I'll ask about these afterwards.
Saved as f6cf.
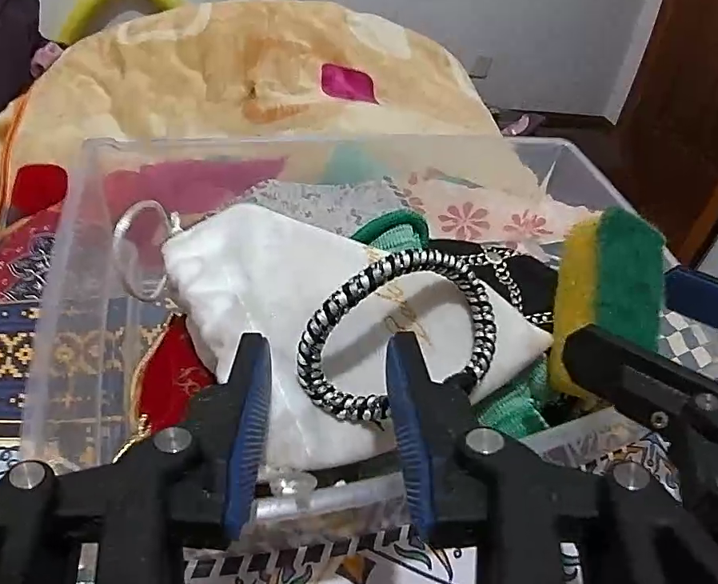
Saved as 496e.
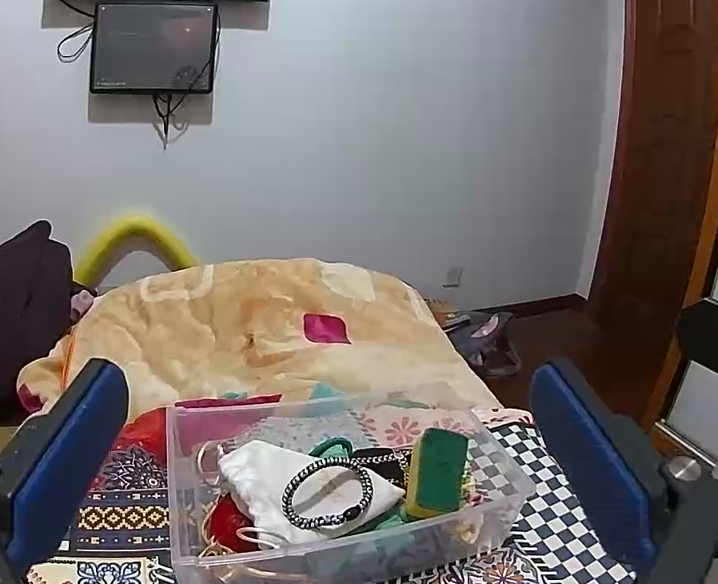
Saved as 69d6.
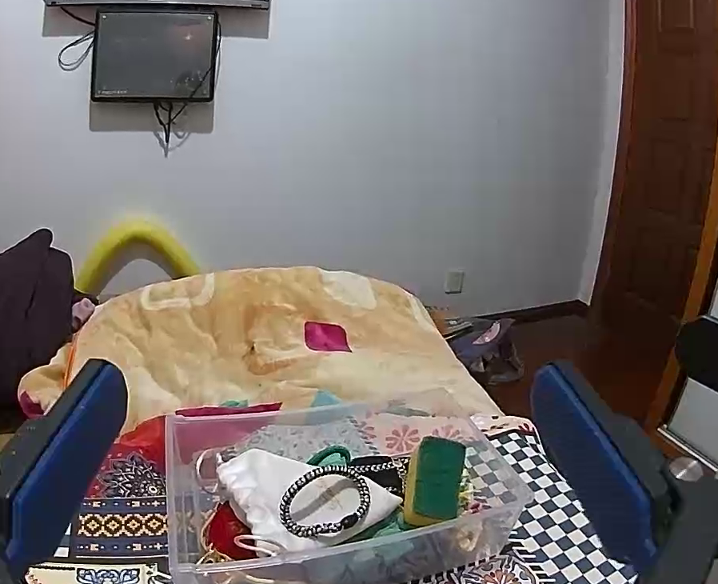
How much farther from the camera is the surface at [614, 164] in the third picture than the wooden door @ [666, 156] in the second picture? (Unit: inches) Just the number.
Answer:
13
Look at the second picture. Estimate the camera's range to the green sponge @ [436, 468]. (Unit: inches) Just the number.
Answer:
13
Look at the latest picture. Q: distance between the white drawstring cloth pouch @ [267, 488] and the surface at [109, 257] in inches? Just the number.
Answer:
56
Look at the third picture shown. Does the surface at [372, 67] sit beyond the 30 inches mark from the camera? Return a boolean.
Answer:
True
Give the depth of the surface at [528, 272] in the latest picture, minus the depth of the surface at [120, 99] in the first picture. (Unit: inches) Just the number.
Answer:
68
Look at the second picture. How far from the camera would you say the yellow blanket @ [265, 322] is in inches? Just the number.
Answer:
35
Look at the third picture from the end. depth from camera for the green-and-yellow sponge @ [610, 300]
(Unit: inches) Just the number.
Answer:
6
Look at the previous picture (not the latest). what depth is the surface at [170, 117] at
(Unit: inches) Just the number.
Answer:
57
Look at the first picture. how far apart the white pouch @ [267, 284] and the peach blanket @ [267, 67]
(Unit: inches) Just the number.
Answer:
23
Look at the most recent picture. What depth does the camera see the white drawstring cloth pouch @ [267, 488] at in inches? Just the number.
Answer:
13
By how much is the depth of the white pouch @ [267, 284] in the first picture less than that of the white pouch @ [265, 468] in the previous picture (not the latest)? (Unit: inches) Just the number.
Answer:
7
